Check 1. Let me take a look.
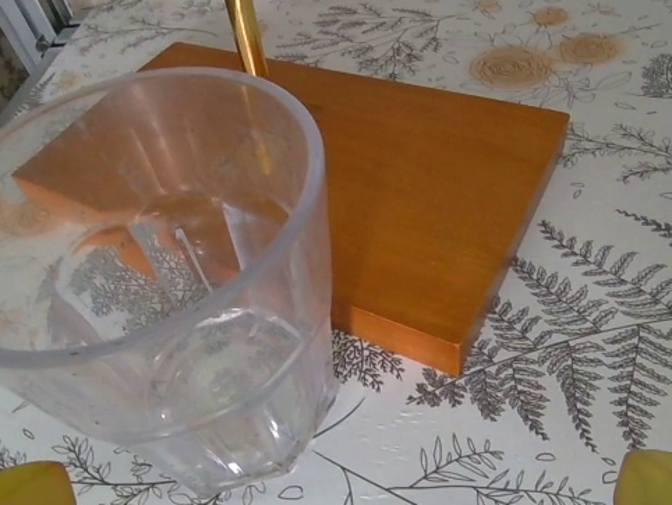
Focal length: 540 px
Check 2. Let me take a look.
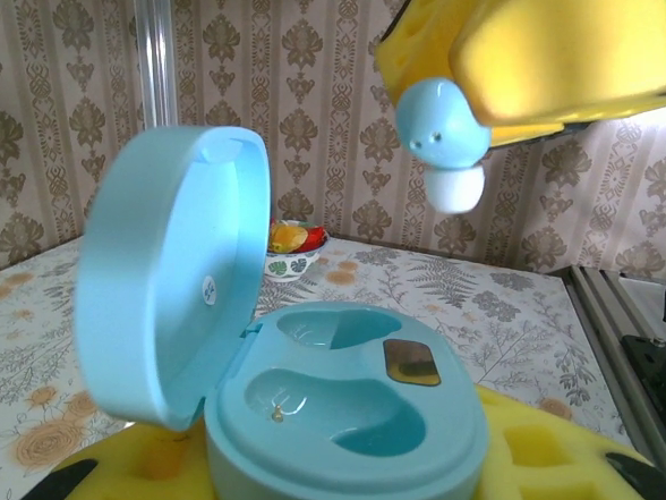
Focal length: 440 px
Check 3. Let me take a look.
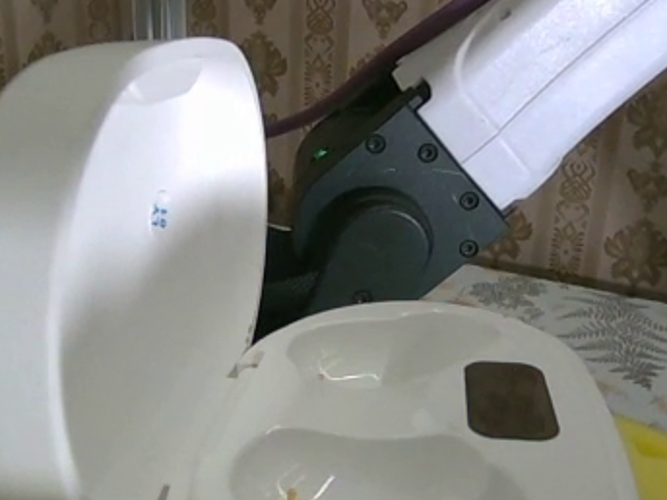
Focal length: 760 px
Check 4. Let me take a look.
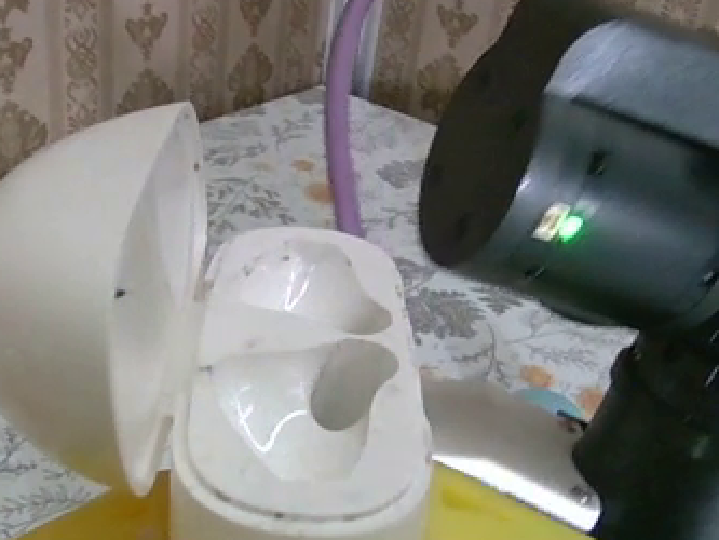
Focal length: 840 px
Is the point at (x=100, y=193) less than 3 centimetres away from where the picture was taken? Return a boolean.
False
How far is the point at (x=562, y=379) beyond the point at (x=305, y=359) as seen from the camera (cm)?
Roughly 44.8 centimetres.
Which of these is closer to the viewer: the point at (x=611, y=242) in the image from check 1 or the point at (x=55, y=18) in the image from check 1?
The point at (x=611, y=242) in the image from check 1.
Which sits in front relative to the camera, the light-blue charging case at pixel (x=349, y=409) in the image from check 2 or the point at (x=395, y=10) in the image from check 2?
The light-blue charging case at pixel (x=349, y=409) in the image from check 2.
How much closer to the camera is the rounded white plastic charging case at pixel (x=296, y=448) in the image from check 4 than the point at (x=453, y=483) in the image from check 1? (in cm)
7.9 centimetres.
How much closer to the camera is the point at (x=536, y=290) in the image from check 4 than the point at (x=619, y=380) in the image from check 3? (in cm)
36.5 centimetres.
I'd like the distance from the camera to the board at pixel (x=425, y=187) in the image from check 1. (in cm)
Roughly 20.4 centimetres.
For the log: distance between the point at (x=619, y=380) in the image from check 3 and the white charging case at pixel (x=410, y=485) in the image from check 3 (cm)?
Roughly 53.9 centimetres.
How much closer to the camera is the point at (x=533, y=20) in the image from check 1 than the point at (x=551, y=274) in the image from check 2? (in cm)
39.9 centimetres.
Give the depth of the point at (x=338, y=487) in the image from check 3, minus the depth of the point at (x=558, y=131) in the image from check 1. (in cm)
-15.1 centimetres.
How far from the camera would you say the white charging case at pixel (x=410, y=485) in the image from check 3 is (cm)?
Roughly 6.4 centimetres.
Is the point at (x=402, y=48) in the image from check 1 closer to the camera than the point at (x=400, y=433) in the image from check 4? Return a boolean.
False
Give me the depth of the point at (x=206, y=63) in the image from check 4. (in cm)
Roughly 78.6 centimetres.
